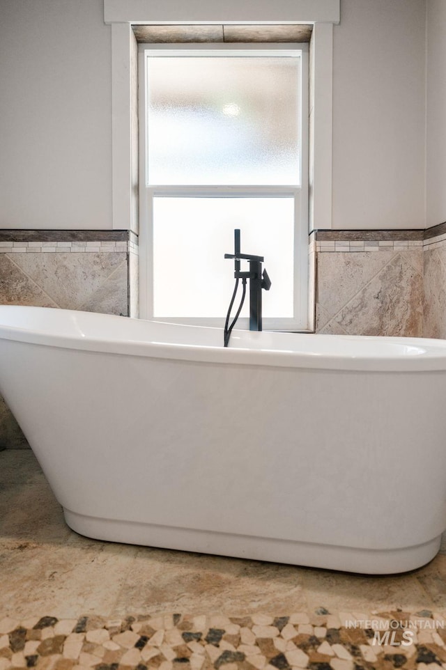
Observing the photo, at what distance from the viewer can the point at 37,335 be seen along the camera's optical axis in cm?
132

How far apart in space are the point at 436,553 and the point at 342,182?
5.53 feet

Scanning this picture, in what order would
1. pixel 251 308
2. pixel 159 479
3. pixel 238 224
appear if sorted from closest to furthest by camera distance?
1. pixel 159 479
2. pixel 251 308
3. pixel 238 224

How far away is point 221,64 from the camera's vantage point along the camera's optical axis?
2525 millimetres

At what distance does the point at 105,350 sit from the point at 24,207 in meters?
1.47

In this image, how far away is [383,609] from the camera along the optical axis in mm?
1156

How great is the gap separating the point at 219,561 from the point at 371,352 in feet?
2.82

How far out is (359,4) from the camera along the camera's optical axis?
91.7 inches

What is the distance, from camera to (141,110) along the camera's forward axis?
252 centimetres

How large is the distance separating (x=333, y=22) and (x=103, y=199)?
139cm

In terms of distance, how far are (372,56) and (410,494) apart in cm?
208

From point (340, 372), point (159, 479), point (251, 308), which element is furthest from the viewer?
point (251, 308)

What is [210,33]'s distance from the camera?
243 centimetres

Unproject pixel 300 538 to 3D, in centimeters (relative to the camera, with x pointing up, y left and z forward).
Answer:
(-54, -21, 130)

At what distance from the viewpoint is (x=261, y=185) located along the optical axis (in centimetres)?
254

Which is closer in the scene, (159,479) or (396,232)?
(159,479)

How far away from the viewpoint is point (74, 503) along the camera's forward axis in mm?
1478

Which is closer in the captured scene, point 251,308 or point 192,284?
point 251,308

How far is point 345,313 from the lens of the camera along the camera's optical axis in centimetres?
236

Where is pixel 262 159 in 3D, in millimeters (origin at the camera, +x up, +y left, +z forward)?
(925, -207, 2557)

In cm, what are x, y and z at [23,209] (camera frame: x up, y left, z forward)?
(62, 98, 238)

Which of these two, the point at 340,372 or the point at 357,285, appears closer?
the point at 340,372

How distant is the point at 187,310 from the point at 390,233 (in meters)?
1.10
